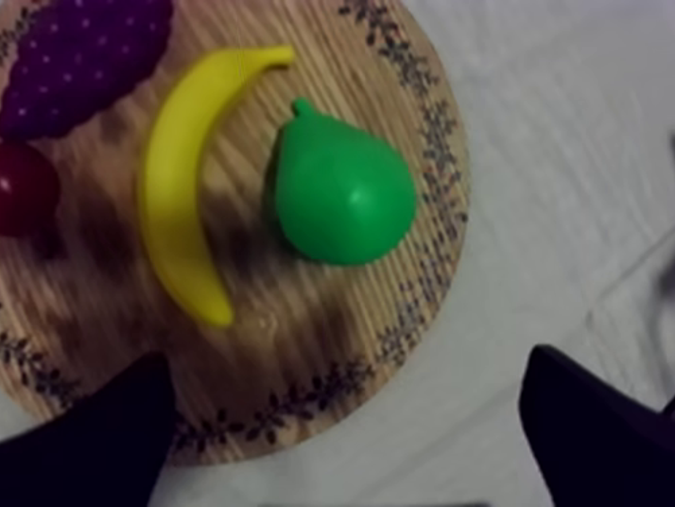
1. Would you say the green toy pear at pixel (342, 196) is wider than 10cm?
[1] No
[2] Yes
1
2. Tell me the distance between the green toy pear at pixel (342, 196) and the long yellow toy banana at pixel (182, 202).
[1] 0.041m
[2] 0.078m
2
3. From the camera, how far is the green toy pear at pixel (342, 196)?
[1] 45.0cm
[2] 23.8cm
2
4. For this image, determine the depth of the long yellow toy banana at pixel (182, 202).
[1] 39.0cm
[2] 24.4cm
2
